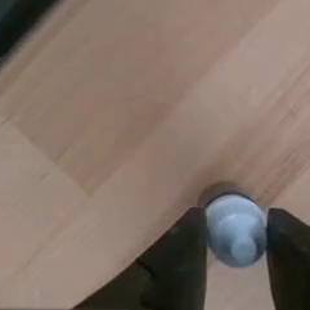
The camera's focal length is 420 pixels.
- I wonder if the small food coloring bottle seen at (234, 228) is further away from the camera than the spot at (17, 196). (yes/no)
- no
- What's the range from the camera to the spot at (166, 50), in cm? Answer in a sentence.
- The camera is separated from the spot at (166, 50) by 13.2cm.
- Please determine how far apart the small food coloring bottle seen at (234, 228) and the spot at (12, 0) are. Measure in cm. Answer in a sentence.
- The spot at (12, 0) lies at a distance from the small food coloring bottle seen at (234, 228) of about 9.4cm.
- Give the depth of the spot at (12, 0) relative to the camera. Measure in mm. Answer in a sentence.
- The range from the camera to the spot at (12, 0) is 132mm.
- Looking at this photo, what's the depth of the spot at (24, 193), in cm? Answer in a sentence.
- The camera sees the spot at (24, 193) at a depth of 13.9cm.
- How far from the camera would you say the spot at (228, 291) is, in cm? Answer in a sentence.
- From the viewpoint of this photo, the spot at (228, 291) is 13.6cm away.
